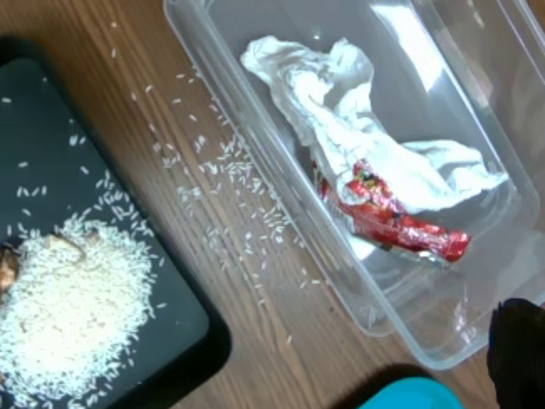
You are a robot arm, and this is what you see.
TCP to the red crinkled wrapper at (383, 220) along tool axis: 10.4 inches.
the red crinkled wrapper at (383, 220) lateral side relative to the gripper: Right.
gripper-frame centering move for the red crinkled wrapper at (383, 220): 4.4 inches right, 6.6 inches down.
